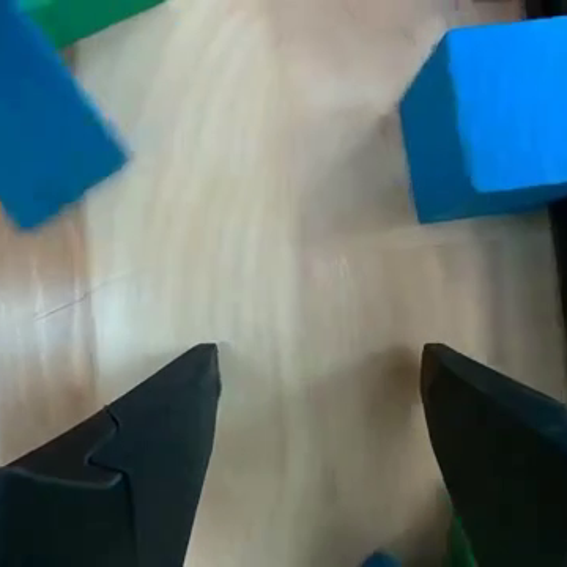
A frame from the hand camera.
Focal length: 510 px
**Find the offset of the green block at [76, 24] from the fingertip point, expressed in the gripper frame.**
5.6 centimetres left, 7.0 centimetres up, 2.7 centimetres forward.

**How far are the pincers' tips from the blue block at [514, 120]?**
5.9 centimetres.

